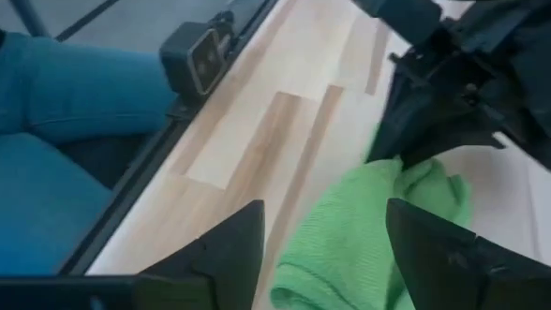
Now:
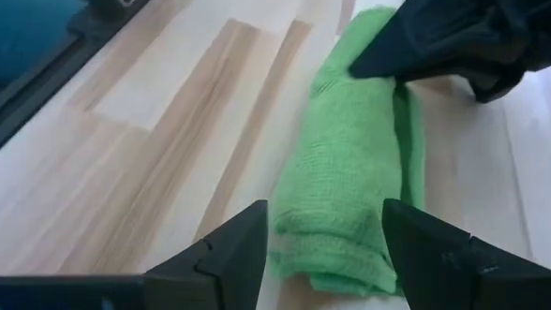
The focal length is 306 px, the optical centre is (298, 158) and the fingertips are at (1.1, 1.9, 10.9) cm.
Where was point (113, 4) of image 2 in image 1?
[195, 95]
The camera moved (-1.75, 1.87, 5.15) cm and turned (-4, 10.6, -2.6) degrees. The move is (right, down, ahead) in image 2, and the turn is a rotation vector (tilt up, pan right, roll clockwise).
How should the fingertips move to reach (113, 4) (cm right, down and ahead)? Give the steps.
Same point in image 1: (195, 95)
Lens distortion: small
With the camera's turn undone = (195, 95) rotated by (4, -10.6, 2.6) degrees = (128, 59)
Parallax in y = 59 - 4 = 55 px
Pixels from centre = 59 - 158 = -99 px
Depth = (focal length × move down - pixels from centre × move ahead) / parallax = (306 × 1.87 - (-99) × 5.15) / 55 = (572.22 - (-509.85)) / 55 = 1082.07 / 55 = 19.7 cm
Right of the camera ≈ -12.1 cm
Down from the camera ≈ -10.1 cm
Offset = (right, down, depth) - fingertips = (-12.1, -10.1, 19.7) - (1.1, 1.9, 10.9) = (-13.2, -12.0, 8.8) cm
Between the fingers? no
